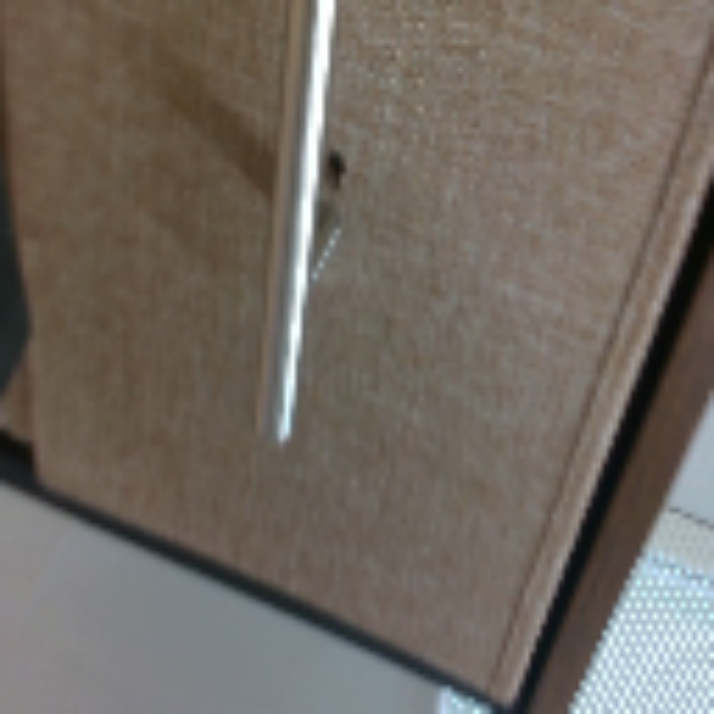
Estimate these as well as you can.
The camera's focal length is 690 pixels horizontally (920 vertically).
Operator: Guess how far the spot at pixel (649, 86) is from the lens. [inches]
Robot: About 6.9 inches
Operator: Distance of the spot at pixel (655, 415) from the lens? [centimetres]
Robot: About 21.9 centimetres
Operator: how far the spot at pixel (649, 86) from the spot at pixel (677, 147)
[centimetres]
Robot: About 1.4 centimetres
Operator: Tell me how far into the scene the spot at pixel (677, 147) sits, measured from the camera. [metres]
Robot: About 0.180 metres
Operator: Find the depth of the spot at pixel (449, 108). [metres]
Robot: About 0.191 metres
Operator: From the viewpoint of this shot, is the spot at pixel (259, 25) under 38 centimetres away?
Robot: Yes
